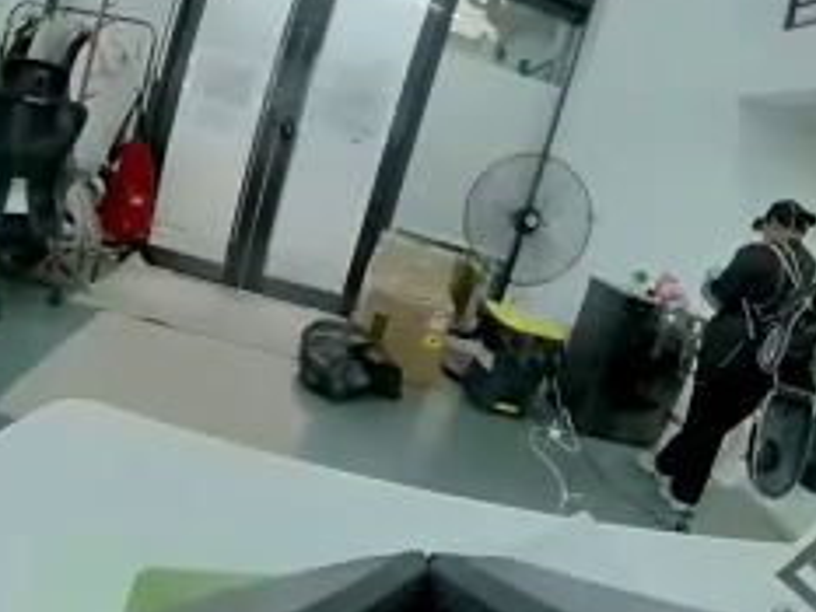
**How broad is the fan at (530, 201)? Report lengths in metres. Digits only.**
0.76

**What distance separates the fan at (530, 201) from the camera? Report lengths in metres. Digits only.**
3.04

